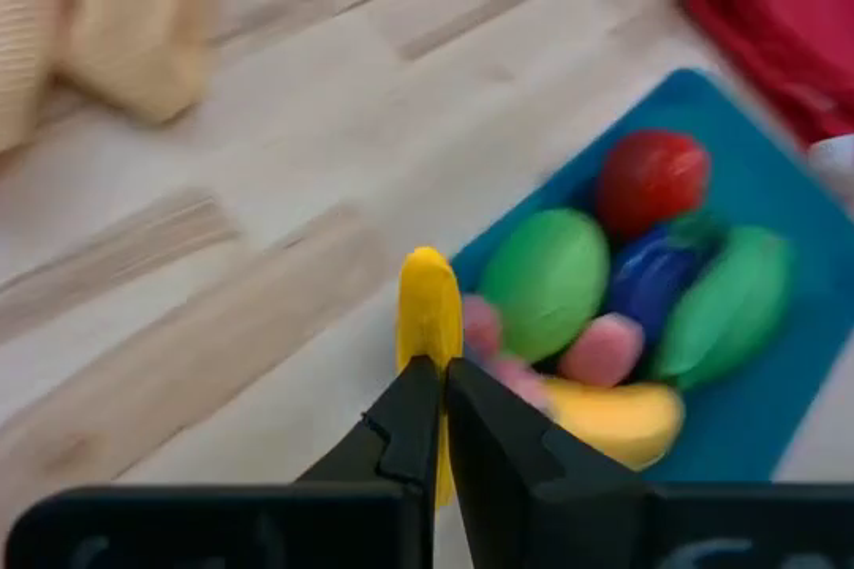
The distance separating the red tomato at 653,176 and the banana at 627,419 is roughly 113 mm.
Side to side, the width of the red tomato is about 54 mm.
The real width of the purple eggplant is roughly 33 mm.
